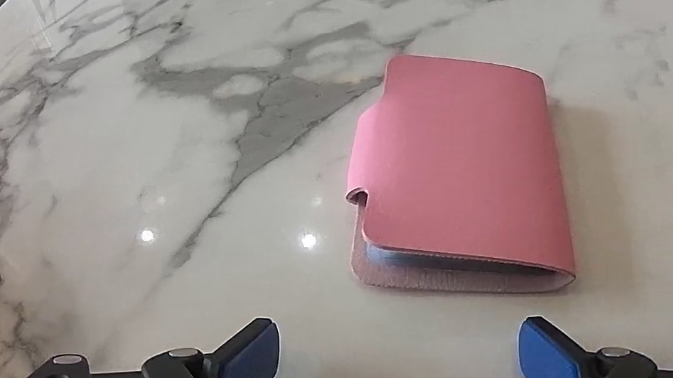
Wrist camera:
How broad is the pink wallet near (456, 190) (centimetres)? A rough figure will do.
~8 centimetres
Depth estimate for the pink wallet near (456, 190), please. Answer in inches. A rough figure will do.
~7 inches
